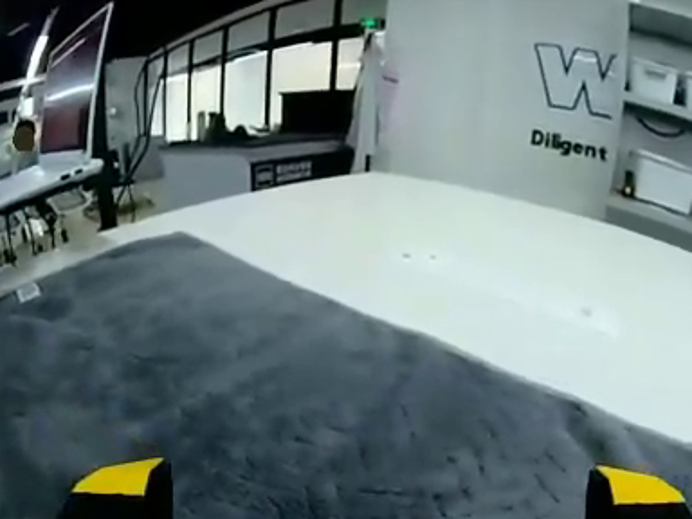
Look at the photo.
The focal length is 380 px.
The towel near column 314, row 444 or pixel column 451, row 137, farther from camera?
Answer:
Pixel column 451, row 137
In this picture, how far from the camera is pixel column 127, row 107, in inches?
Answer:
About 197.1 in
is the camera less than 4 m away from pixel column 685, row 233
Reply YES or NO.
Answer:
YES
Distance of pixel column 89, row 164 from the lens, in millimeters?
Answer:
About 446 mm
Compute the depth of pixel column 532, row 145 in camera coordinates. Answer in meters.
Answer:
About 2.296 m
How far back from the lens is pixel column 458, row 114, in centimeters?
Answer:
About 248.7 cm
